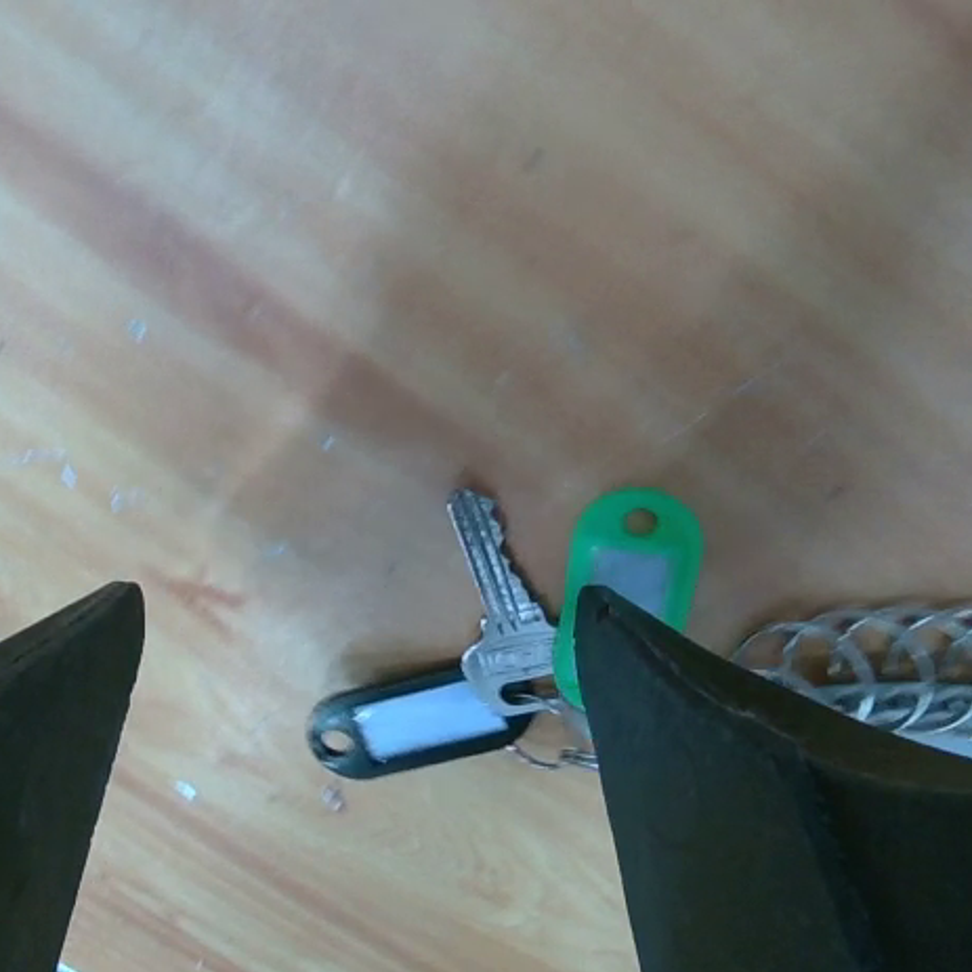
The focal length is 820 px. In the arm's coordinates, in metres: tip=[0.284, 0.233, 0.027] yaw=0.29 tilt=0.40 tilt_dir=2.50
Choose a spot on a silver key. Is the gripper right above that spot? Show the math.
Silver key: at (515, 645)
Where the gripper would land: (374, 563)
Offset right in the picture ≈ 0.029 m
Offset up in the picture ≈ -0.013 m
Picture right, in the arm's axes = (cos(yaw), sin(yaw)) = (cos(0.29), sin(0.29)) = (0.958, 0.286)
Picture up, in the arm's axes = (-sin(yaw), cos(yaw)) = (-0.286, 0.958)
Move = offset right · picture right + offset up · picture up = 0.029 · (0.958, 0.286) + (-0.013) · (-0.286, 0.958) = (0.032, -0.004) m
New position = tip + move = (0.284, 0.233) + (0.032, -0.004) = (0.316, 0.229) m
Length of the move = √(0.032² + (-0.004)²) = 0.032 m
Lined up (within 0.02 m)? 0.032 ≥ 0.02, so no
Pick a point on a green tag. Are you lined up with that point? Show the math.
Green tag: at (637, 546)
Where the gripper would land: (374, 563)
Offset right in the picture ≈ 0.047 m
Offset up in the picture ≈ 0.015 m
Picture right, in the arm's axes = (cos(yaw), sin(yaw)) = (cos(0.29), sin(0.29)) = (0.958, 0.286)
Picture up, in the arm's axes = (-sin(yaw), cos(yaw)) = (-0.286, 0.958)
Move = offset right · picture right + offset up · picture up = 0.047 · (0.958, 0.286) + 0.015 · (-0.286, 0.958) = (0.041, 0.028) m
New position = tip + move = (0.284, 0.233) + (0.041, 0.028) = (0.325, 0.261) m
Length of the move = √(0.041² + 0.028²) = 0.050 m
Lined up (within 0.02 m)? 0.050 ≥ 0.02, so no
